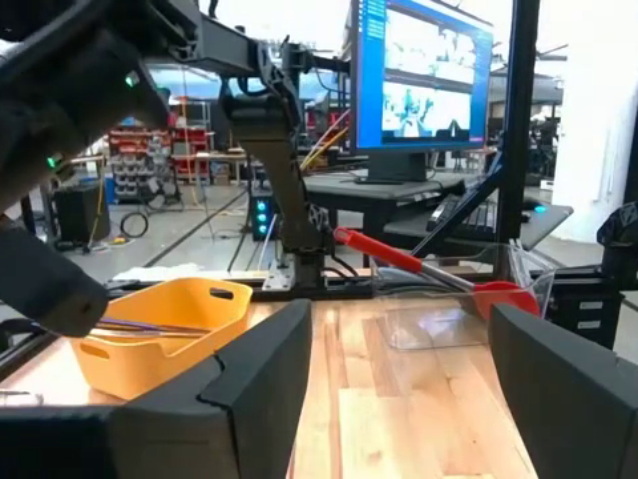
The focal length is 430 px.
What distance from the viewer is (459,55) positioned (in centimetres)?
119.6

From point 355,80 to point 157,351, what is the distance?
72.8cm

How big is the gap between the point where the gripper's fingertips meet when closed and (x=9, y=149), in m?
0.224

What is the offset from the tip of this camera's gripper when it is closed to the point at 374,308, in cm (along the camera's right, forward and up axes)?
(7.0, 58.7, -9.2)

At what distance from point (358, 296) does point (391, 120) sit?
20.24 inches

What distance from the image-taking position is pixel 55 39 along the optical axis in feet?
0.756

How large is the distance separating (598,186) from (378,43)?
125.38 inches

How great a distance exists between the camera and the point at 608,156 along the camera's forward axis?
10.647 ft

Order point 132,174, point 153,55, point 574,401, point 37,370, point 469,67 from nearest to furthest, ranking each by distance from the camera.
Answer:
point 574,401 → point 153,55 → point 37,370 → point 469,67 → point 132,174

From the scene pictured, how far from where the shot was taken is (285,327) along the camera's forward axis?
89 mm

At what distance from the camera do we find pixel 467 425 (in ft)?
1.368

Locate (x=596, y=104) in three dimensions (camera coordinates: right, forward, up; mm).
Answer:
(2203, 3200, 1076)

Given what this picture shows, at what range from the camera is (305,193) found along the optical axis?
66.6 centimetres

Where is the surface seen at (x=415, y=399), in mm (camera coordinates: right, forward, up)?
(106, 460, -175)

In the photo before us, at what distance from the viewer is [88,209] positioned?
3.739 meters

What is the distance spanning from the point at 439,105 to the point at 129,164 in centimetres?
420.1

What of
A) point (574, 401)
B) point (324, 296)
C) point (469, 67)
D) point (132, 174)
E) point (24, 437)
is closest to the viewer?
point (24, 437)

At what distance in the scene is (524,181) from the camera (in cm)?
71.9

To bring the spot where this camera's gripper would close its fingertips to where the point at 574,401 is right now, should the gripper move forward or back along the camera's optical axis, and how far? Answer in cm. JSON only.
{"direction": "back", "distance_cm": 4.1}

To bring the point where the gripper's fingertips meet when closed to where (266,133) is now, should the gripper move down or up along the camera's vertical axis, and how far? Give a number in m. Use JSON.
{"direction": "up", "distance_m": 0.149}

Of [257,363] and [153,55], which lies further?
[153,55]

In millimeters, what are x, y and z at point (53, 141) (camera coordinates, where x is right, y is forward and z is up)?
(-139, 240, 51)

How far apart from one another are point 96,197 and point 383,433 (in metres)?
3.942

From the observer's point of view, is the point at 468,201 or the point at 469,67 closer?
the point at 468,201

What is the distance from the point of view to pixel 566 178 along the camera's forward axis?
11.205ft

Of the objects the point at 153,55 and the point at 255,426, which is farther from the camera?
the point at 153,55

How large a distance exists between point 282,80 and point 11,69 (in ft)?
1.064
